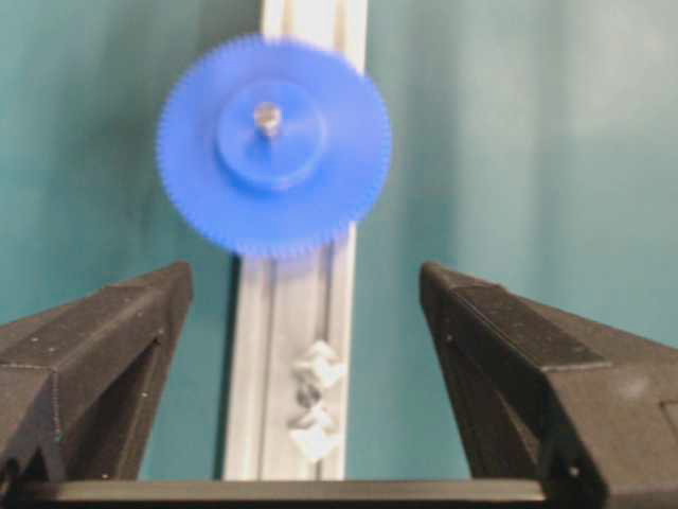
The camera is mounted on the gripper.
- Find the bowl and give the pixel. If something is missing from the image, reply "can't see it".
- can't see it
